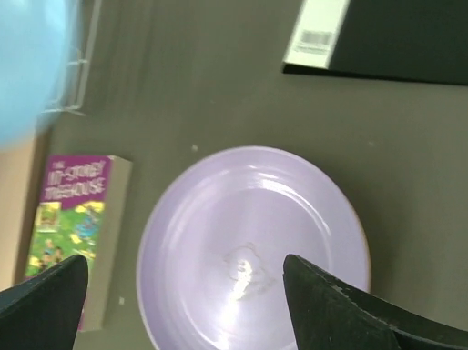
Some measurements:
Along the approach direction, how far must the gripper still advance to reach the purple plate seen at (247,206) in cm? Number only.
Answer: 12.1
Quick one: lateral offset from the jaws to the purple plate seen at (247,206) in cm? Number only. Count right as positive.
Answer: +5.0
